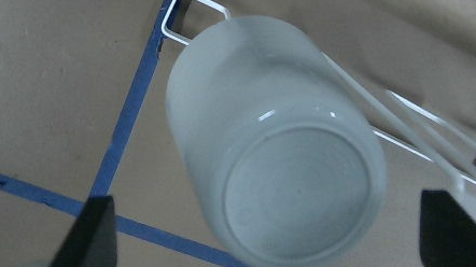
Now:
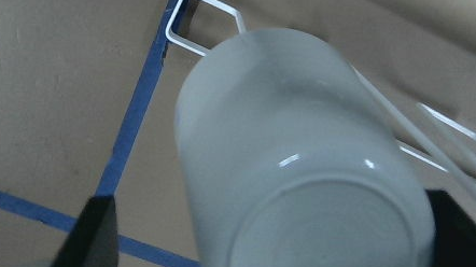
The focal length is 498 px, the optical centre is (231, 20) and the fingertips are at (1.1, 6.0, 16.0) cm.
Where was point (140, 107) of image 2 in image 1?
[138, 97]
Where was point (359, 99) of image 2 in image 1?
[326, 71]
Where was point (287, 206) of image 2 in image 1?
[268, 150]
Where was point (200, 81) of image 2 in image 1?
[192, 58]
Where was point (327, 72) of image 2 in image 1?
[299, 49]
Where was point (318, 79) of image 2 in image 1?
[291, 54]
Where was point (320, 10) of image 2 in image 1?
[299, 7]
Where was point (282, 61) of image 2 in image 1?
[261, 41]
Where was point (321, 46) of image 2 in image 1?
[293, 30]
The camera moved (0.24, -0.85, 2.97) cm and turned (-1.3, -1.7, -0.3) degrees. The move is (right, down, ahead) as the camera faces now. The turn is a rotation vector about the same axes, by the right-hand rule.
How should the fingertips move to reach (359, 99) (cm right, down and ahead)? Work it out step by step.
In image 1: (326, 71)
Lens distortion: small
With the camera's turn undone = (326, 71) rotated by (1.3, 1.7, 0.3) degrees = (341, 60)
Disparity in y = 60 - 99 = -39 px
Pixels from centre = 60 - 20 = 40 px
Depth = (focal length * move down - pixels from centre * move ahead) / disparity = (498 * (-0.85) - 40 * 2.97) / (-39) = (-423.3 - 118.8) / (-39) = -542.1 / (-39) = 13.9 cm
Right of the camera = (x - centre x) * depth / focal length = (359 - 231) * 13.9 / 498 = 3.6 cm
Down from the camera = (y - centre y) * depth / focal length = (99 - 20) * 13.9 / 498 = 2.2 cm
From the fingertips = (right, down, depth) - fingertips = (3.6, 2.2, 13.9) - (1.1, 6.0, 16.0) = (2.5, -3.8, -2.1) cm
Between the fingers? no
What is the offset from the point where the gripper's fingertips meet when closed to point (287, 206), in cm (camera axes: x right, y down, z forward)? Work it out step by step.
In image 1: (268, 150)
Lens distortion: small
With the camera's turn undone = (268, 150) rotated by (1.3, 1.7, 0.3) degrees = (282, 139)
Disparity in y = 139 - 206 = -67 px
Pixels from centre = 139 - 20 = 119 px
Depth = (focal length * move down - pixels from centre * move ahead) / disparity = (498 * (-0.85) - 119 * 2.97) / (-67) = (-423.3 - 353.43) / (-67) = -776.73 / (-67) = 11.6 cm
Right of the camera = (x - centre x) * depth / focal length = (287 - 231) * 11.6 / 498 = 1.3 cm
Down from the camera = (y - centre y) * depth / focal length = (206 - 20) * 11.6 / 498 = 4.3 cm
From the fingertips = (right, down, depth) - fingertips = (1.3, 4.3, 11.6) - (1.1, 6.0, 16.0) = (0.2, -1.7, -4.4) cm
Between the fingers? no
